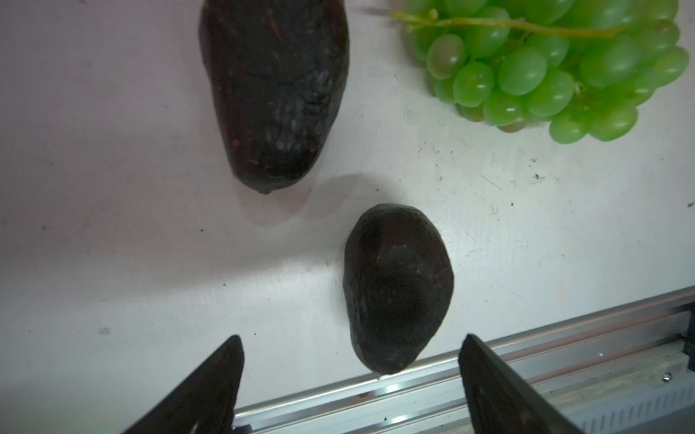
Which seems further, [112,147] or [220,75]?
[112,147]

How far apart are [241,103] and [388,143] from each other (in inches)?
3.47

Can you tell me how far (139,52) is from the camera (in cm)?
11.9

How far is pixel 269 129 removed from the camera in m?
0.091

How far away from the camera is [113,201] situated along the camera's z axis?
130 millimetres

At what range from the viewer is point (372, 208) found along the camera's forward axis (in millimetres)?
142

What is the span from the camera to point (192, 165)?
133 mm

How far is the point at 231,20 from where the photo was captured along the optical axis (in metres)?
0.079

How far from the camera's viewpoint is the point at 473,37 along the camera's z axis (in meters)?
0.108

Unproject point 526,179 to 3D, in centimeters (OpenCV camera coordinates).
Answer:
(12.4, -2.2, 17.1)

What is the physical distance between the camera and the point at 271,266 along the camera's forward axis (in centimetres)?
15.1

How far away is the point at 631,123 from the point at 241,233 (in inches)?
8.26

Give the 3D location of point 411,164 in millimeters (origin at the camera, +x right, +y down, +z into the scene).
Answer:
(40, -29, 154)

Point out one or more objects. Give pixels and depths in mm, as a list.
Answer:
- aluminium rail [583, 335]: 210 mm

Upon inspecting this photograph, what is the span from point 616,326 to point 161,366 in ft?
1.182

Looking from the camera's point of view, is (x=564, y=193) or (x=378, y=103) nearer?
(x=378, y=103)

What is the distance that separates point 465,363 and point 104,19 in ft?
0.687

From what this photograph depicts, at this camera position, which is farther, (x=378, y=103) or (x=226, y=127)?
(x=378, y=103)
